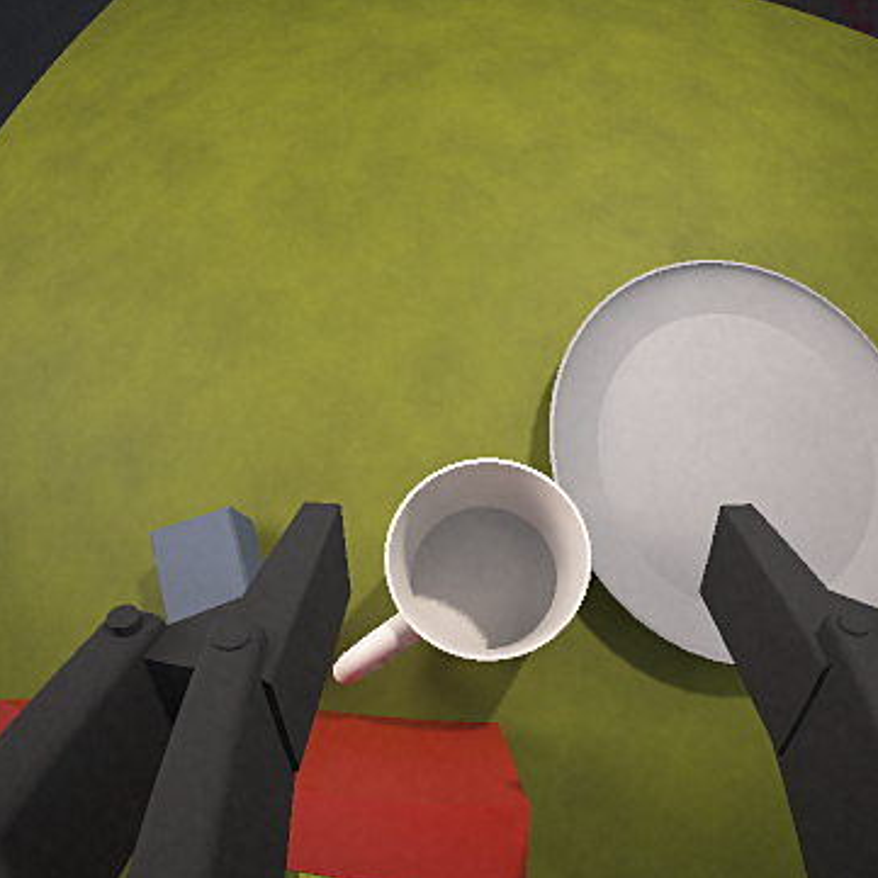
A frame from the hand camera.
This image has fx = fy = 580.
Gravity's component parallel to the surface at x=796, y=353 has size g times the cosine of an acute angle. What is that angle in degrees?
89°.

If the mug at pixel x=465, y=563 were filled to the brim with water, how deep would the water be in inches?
2.5 inches.

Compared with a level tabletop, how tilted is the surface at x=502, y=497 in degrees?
88°.

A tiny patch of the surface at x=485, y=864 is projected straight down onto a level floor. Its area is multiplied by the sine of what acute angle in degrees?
90°.

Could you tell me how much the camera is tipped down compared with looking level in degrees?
70°.

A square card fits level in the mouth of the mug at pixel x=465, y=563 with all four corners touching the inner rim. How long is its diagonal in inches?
2.7 inches.

